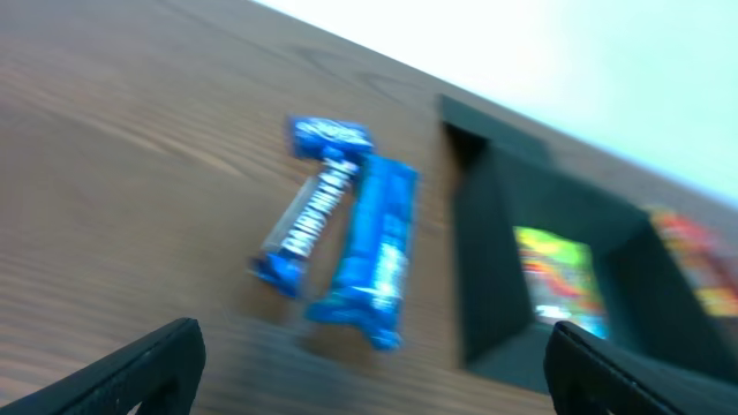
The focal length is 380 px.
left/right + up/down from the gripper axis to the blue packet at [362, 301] 0.5 cm to the left and 7.7 cm down.
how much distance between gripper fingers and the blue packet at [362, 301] Approximately 13.1 cm.
